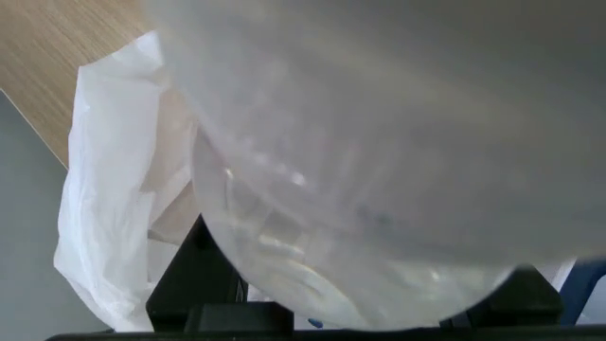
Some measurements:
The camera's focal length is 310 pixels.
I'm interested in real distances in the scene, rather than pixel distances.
> What's the straight distance from the spot at (57,13) over to the spot at (55,58)? Reply in plain English.
As the crow flies, the spot at (57,13) to the spot at (55,58) is 5.9cm.
> Taking depth into account, what's the distance between the spot at (65,111) and the spot at (102,13)? Reply in plain English.
The spot at (65,111) and the spot at (102,13) sit about 10.9cm from each other.
> Any idea how far the spot at (66,57) is from the spot at (29,115)? Reply in plain English.
The spot at (29,115) lies at a distance from the spot at (66,57) of about 5.9cm.
> How far away does the spot at (55,58) sit from the point where this was shot? Reply in plain English.
Looking through the camera, the spot at (55,58) is about 25.9cm away.
> The spot at (29,115) — depth? Reply in plain English.
Looking through the camera, the spot at (29,115) is about 23.5cm away.
> I'd like the distance from the camera to the spot at (102,13). Reply in plain English.
From where the picture was taken, the spot at (102,13) is about 28.2cm away.
> Work out how far the spot at (66,57) is from the camera's viewpoint. Reply in plain English.
The distance between the lens and the spot at (66,57) is 25.9cm.
> What's the depth to the spot at (56,44)? Reply in plain English.
The distance from the camera to the spot at (56,44) is 26.5cm.
